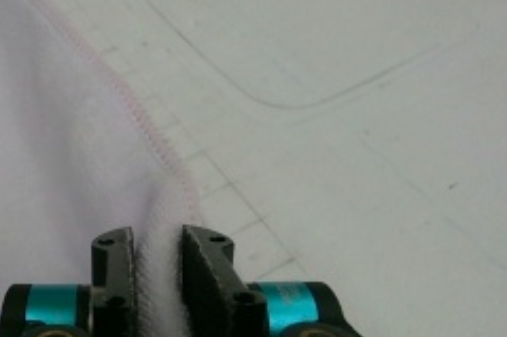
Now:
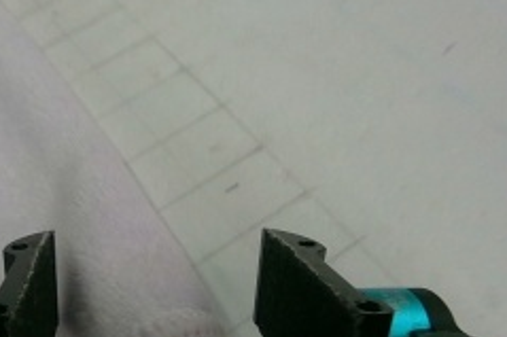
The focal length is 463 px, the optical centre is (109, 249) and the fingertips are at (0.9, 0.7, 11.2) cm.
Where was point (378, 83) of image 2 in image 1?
[391, 212]
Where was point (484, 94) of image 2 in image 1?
[480, 229]
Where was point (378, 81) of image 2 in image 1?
[391, 210]
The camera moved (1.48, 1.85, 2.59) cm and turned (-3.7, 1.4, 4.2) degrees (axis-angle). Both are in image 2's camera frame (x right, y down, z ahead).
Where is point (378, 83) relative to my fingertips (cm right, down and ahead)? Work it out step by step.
In image 1: (391, 212)
Lens distortion: small
Corrected for the turn = (391, 212) rotated by (3.7, -1.4, -4.2) degrees = (374, 162)
Parallax in y = 162 − 83 = 79 px
Pixels from centre = 162 − 249 = -87 px
Depth = (focal length × move down − pixels from centre × move ahead) / parallax = (463 × 1.85 − (-87) × 2.59) / 79 = (856.55 − (-225.33)) / 79 = 1081.88 / 79 = 13.7 cm
Right of the camera = (x − centre x) × depth / focal length = (378 − 109) × 13.7 / 463 = 8.0 cm
Down from the camera = (y − centre y) × depth / focal length = (83 − 249) × 13.7 / 463 = -4.9 cm
From the fingertips = (right, down, depth) − fingertips = (8.0, -4.9, 13.7) − (0.9, 0.7, 11.2) = (7.1, -5.6, 2.5) cm
Between the fingers? no
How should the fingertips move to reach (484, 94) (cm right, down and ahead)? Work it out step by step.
In image 1: (480, 229)
Lens distortion: small
Corrected for the turn = (480, 229) rotated by (3.7, -1.4, -4.2) degrees = (461, 173)
Parallax in y = 173 − 94 = 79 px
Pixels from centre = 173 − 249 = -76 px
Depth = (focal length × move down − pixels from centre × move ahead) / parallax = (463 × 1.85 − (-76) × 2.59) / 79 = (856.55 − (-196.84)) / 79 = 1053.39 / 79 = 13.3 cm
Right of the camera = (x − centre x) × depth / focal length = (484 − 109) × 13.3 / 463 = 10.8 cm
Down from the camera = (y − centre y) × depth / focal length = (94 − 249) × 13.3 / 463 = -4.5 cm
From the fingertips = (right, down, depth) − fingertips = (10.8, -4.5, 13.3) − (0.9, 0.7, 11.2) = (9.9, -5.2, 2.1) cm
Between the fingers? no
